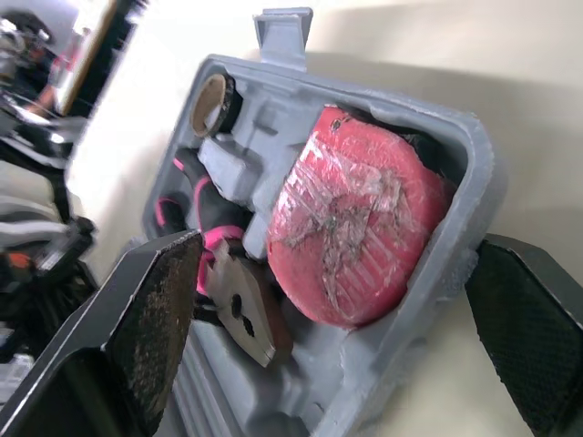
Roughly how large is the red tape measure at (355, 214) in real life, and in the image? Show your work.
Actual size ≈ 5.6 cm
Edge pixels: (305, 314), (396, 135)
Size in the image = √((396 − 305)² + (314 − 135)²) = 201 px
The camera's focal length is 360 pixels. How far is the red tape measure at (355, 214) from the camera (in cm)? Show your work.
Distance from the camera = focal length × actual size / size in the image = 360 × 5.6 / 201 = 10.0 cm
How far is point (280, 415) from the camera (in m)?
0.12
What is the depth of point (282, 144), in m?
0.15
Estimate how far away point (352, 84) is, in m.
0.12
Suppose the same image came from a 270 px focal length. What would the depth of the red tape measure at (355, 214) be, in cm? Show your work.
Distance from the camera = focal length × actual size / size in the image = 270 × 5.6 / 201 = 7.5 cm
